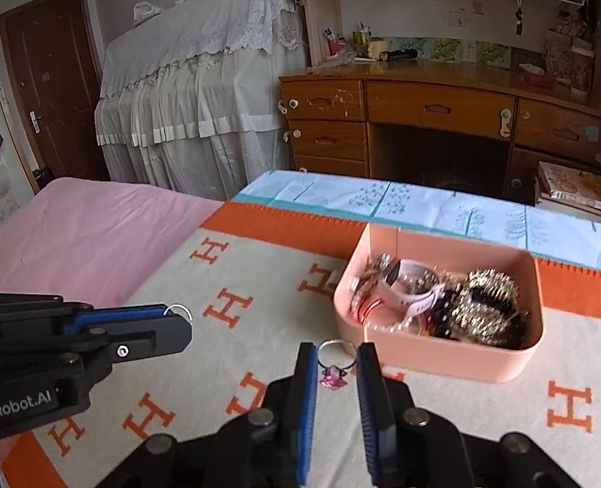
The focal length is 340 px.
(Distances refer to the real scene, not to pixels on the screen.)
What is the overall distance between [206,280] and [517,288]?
0.342 meters

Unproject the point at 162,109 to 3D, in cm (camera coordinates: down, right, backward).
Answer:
(-66.2, -68.6, -144.4)

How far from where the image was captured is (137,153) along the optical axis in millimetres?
1733

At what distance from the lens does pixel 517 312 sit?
244mm

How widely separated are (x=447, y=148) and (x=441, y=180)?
0.142m

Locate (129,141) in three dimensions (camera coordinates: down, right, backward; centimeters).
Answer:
(-61.1, -102.3, -172.8)

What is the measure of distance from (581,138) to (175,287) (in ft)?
3.551

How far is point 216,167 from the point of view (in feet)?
4.866

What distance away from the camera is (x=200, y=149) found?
145.8 centimetres

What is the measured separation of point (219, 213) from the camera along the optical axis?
1.683 ft

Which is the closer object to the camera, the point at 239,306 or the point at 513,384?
the point at 513,384

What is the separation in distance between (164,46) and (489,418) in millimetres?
1910

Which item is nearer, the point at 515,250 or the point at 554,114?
the point at 515,250

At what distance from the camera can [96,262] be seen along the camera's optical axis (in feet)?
2.385

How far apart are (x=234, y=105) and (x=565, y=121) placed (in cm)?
117.4

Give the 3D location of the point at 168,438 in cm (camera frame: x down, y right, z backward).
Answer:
(4.6, -3.4, -6.7)

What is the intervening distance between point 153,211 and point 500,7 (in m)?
1.517

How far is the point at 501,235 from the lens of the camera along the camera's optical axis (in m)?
0.363

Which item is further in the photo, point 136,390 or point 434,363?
point 136,390

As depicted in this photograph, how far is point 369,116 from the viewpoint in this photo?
1077 millimetres

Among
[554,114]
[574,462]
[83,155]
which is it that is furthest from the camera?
[83,155]

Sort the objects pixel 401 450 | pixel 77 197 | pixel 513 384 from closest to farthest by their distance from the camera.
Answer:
pixel 401 450 → pixel 513 384 → pixel 77 197

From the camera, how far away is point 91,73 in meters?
2.476
